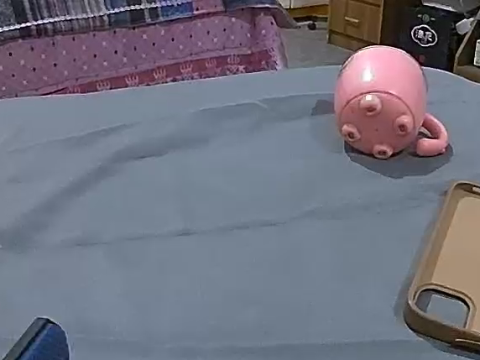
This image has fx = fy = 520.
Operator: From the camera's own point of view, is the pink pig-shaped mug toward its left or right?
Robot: Right.
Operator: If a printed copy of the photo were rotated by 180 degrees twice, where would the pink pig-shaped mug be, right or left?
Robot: Right.
